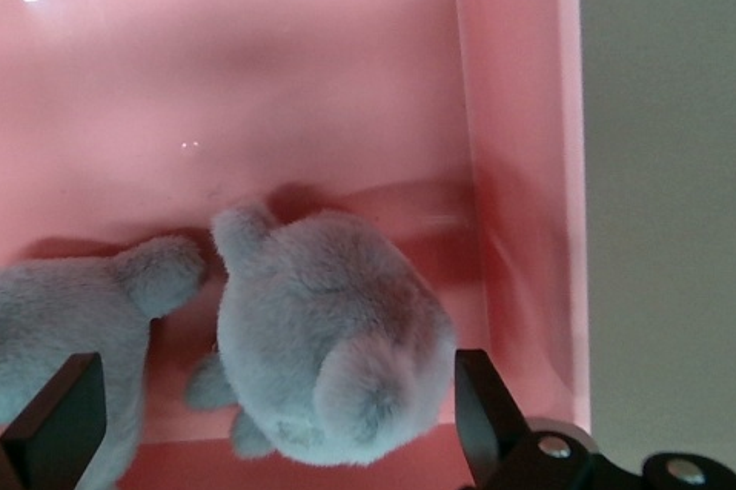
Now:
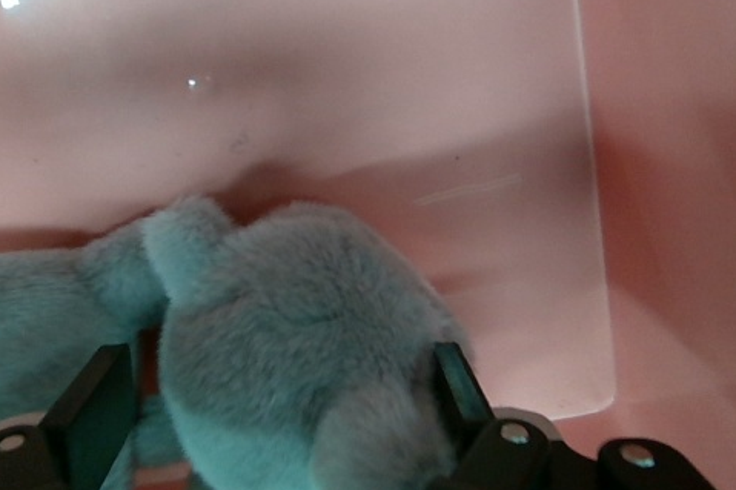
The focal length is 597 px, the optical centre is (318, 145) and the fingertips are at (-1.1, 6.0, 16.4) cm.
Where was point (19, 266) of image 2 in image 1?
[72, 270]
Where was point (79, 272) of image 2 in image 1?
[114, 275]
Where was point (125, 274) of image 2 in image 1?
[148, 278]
